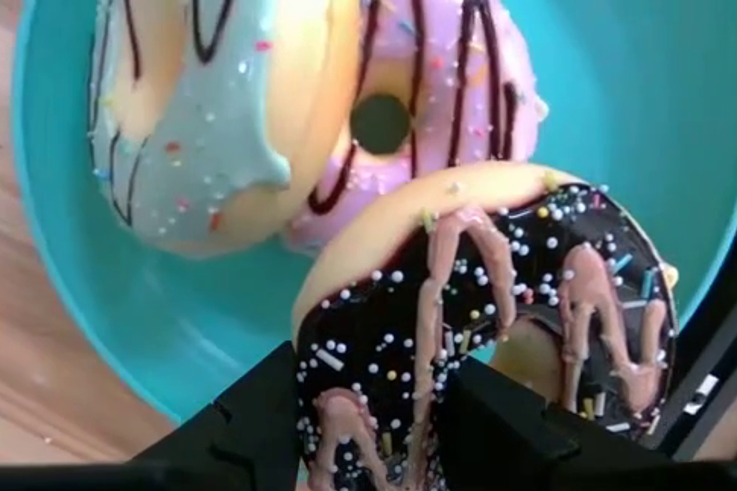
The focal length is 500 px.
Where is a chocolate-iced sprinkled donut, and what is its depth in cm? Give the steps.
Pixel: (518, 245)
Edge pixels: (303, 443), (645, 235)
Apparent size = √((645 - 303)² + (443 - 235)²) = 400 px
Actual size ≈ 7.2 cm
Distance from the camera = focal length · actual size / apparent size = 500 · 7.2 / 400 = 9.0 cm
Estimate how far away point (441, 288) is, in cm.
8.3
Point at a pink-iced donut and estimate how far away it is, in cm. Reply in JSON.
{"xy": [444, 60], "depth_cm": 11.6}
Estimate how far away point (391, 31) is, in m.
0.114
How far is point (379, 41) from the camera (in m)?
0.115
